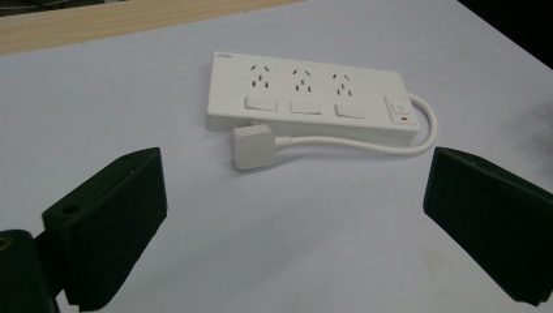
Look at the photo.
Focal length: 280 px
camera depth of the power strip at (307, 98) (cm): 28.1
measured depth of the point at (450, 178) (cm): 8.6
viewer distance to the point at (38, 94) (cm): 26.1
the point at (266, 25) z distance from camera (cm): 37.4
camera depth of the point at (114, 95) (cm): 27.4
